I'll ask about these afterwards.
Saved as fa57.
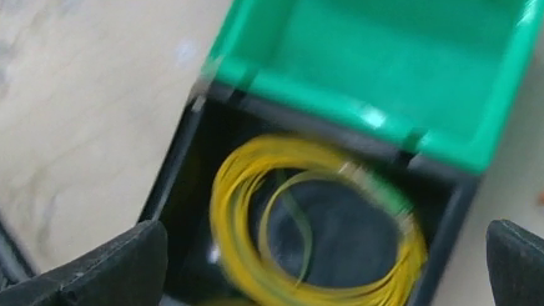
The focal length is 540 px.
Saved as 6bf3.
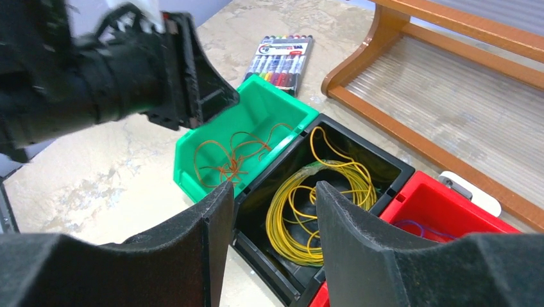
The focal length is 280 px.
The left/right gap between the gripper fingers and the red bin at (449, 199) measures 15.4 centimeters to the right.
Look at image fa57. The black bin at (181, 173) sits 31.5 centimeters from the camera.
